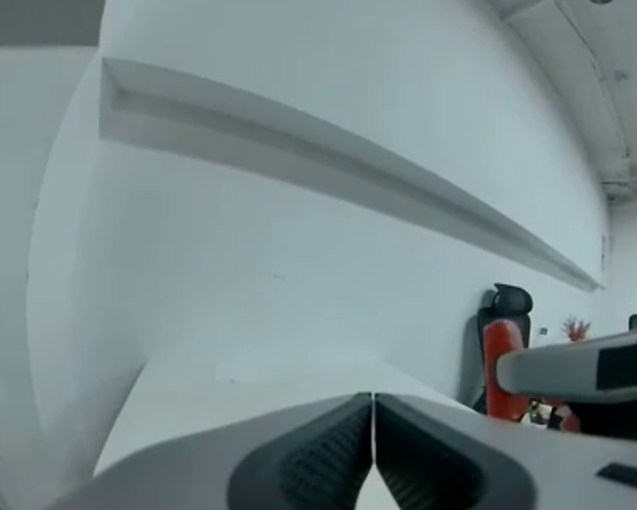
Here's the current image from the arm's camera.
How far into the scene is the spot at (484,186), counting from the camera? Roughly is fine.

Around 95cm.

I want to know how far the spot at (467,72) is from the camera. Roughly is fine.

Around 93cm.

Which of the two, the spot at (266,224) or the spot at (524,311), is further from the camera?

The spot at (524,311).

I want to know how far the spot at (468,261) is from the camera. Roughly is fine.

Around 112cm.

Say the depth of the spot at (472,256). Roughly is fine.

Around 113cm.

